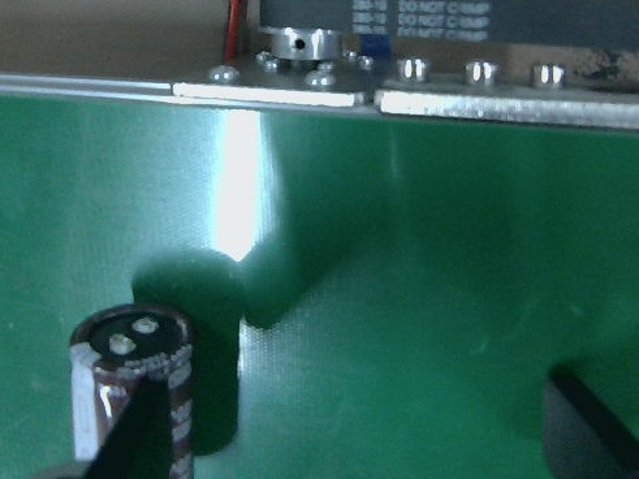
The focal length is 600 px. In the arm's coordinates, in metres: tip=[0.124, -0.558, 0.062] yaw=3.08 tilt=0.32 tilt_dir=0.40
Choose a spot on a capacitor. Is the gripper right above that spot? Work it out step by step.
Capacitor: at (128, 391)
Spot straight below the gripper: (351, 389)
Offset right in the image ~ -0.045 m
Offset up in the image ~ 0.013 m
Image right, in the arm's axes = (cos(yaw), sin(yaw)) = (cos(3.08), sin(3.08)) = (-0.998, 0.062)
Image up, in the arm's axes = (-sin(yaw), cos(yaw)) = (-0.062, -0.998)
Move = offset right * image right + offset up * image up = -0.045 * (-0.998, 0.062) + 0.013 * (-0.062, -0.998) = (0.044, -0.016) m
Target = tip + move = (0.124, -0.558) + (0.044, -0.016) = (0.168, -0.574) m
Length of the move = sqrt(0.044**2 + (-0.016)**2) = 0.047 m
Lined up (within 0.02 m)? 0.047 >= 0.02, so no
